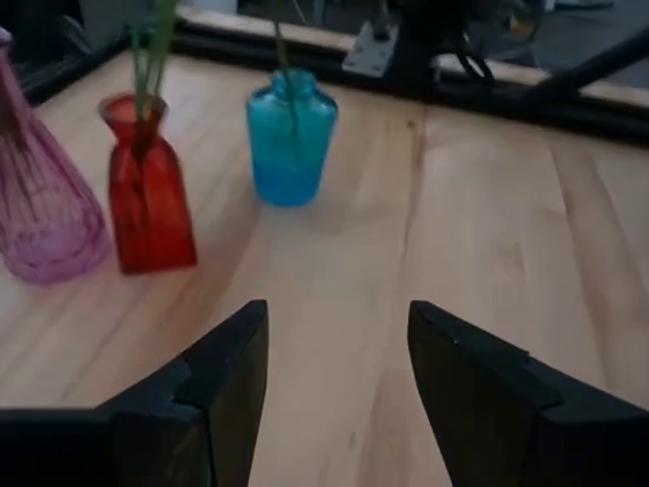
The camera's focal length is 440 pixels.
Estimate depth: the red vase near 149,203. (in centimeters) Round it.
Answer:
27
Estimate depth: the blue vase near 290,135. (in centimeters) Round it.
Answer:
32
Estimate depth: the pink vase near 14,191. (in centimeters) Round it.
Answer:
25
